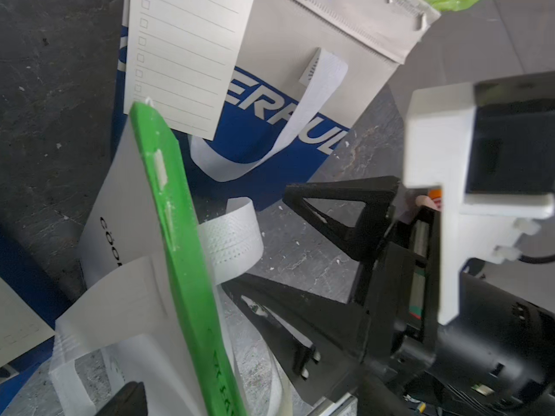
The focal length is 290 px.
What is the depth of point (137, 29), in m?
0.183
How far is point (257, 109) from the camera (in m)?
0.250
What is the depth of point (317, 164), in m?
0.290
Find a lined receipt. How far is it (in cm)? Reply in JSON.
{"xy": [187, 26], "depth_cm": 18.5}
